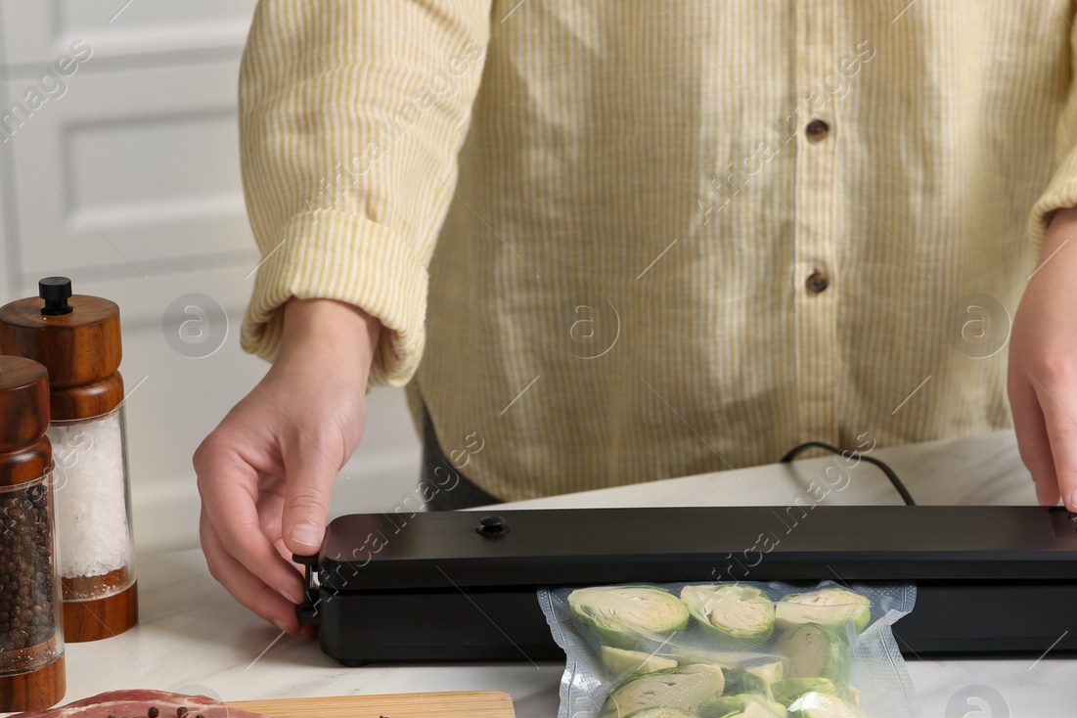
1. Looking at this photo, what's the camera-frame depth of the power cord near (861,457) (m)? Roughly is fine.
1.31
